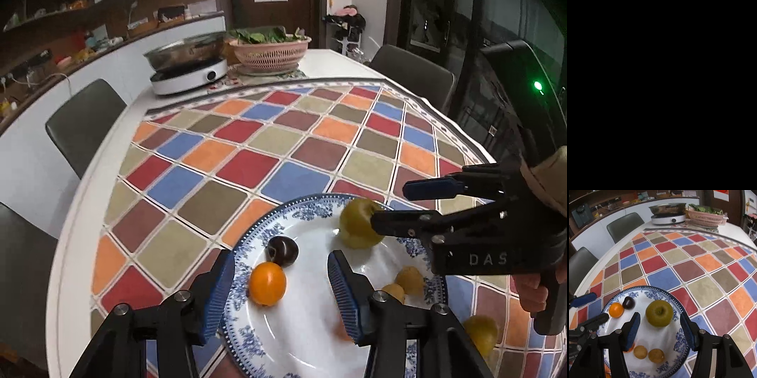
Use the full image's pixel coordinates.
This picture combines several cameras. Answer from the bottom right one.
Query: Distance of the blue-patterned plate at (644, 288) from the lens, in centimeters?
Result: 21 cm.
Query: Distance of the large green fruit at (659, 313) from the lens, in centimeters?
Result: 13 cm.
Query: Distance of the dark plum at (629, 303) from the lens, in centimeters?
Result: 18 cm.
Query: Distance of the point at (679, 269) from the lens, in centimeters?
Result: 24 cm.
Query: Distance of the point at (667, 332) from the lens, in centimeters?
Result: 15 cm.
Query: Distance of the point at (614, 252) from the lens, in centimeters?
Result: 39 cm.
